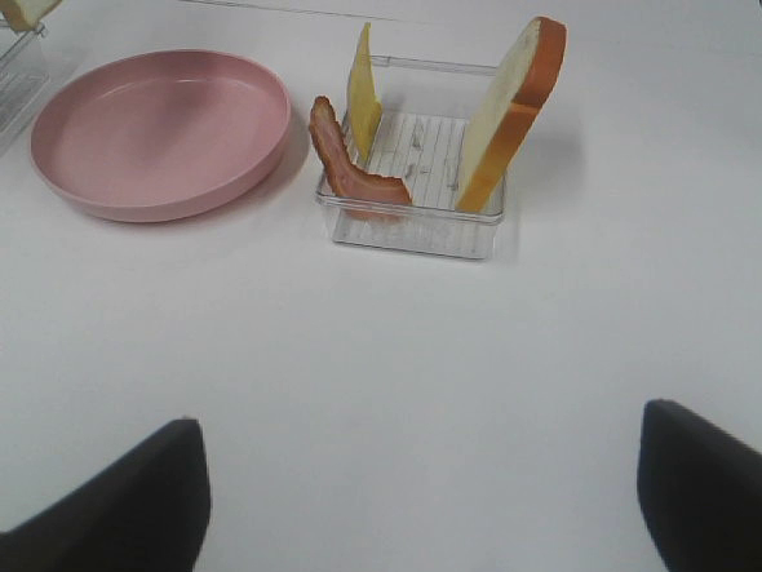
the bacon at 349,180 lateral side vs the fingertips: left
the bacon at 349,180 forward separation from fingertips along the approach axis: 362mm
